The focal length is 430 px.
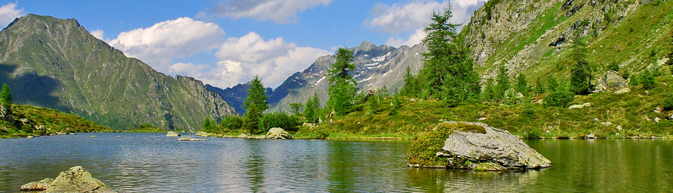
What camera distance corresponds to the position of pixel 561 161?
39.1 m

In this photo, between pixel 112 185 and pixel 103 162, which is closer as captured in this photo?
pixel 112 185

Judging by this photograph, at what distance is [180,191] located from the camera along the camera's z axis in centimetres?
2292

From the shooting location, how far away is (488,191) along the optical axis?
23180 millimetres

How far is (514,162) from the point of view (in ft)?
111

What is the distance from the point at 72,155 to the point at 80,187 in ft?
105

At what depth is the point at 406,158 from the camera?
42.7 m

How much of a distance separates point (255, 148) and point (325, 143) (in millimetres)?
13328

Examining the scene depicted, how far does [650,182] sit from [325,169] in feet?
69.5

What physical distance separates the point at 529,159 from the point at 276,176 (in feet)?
66.1

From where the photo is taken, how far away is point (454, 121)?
39255mm

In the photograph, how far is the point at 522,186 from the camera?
80.8 ft

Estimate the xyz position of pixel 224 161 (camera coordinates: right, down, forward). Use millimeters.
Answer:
(-10933, 6343, 40981)

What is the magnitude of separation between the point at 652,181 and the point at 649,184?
1.30 metres

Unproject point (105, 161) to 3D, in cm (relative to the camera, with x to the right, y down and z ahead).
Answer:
(-2268, 638, 4107)

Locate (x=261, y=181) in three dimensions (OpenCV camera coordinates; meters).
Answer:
(-4.86, 5.48, 27.24)

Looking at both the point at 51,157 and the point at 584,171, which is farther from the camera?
the point at 51,157

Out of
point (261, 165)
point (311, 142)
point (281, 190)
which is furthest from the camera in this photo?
point (311, 142)

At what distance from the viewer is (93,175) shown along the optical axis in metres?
30.0

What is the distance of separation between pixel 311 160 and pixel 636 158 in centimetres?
2998

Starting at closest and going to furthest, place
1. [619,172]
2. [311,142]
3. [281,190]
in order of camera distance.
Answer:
[281,190]
[619,172]
[311,142]

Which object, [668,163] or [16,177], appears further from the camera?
[668,163]

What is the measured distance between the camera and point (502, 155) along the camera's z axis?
33585 millimetres
